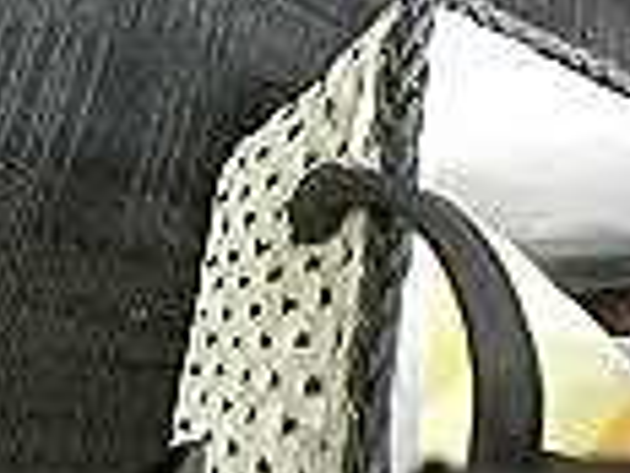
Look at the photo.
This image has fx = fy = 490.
Given 37cm, is the basket at 274,323 nearer the camera than that? Reply YES or NO.
YES

Camera distance of the yellow-and-white packet at 583,383 in cm? Number only.
20.3

Is the spot at 111,312 more remote from the camera than the spot at 350,154? Reply YES or NO.
YES

How far is the spot at 372,388 from where the picture was taken in cm? Number only.
14.1

Estimate how far from the lens the spot at 301,247 is. Report lengths in cm. Number only.
19.1

Identify the one closer to the camera: the spot at 67,57 or the spot at 350,187.
spot at 350,187

